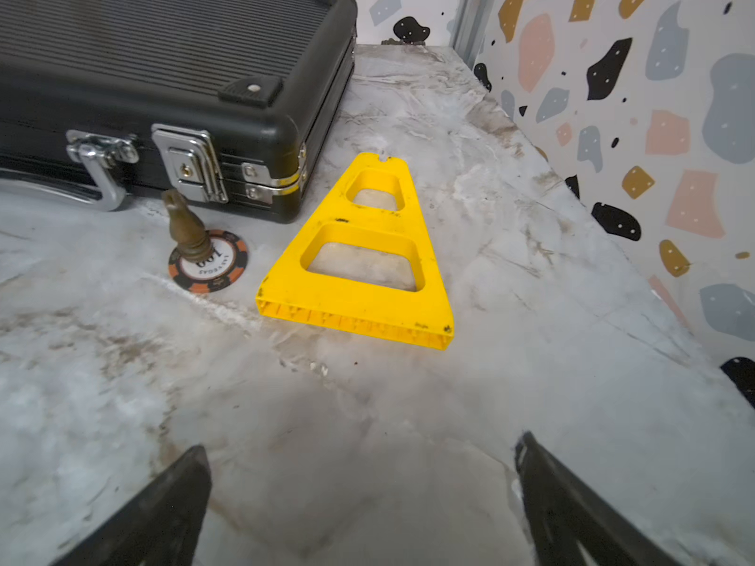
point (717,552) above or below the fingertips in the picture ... below
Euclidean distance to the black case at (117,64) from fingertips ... 211 millimeters
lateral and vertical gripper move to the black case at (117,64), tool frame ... 129 millimeters to the left, 108 millimeters up
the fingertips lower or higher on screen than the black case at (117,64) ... lower
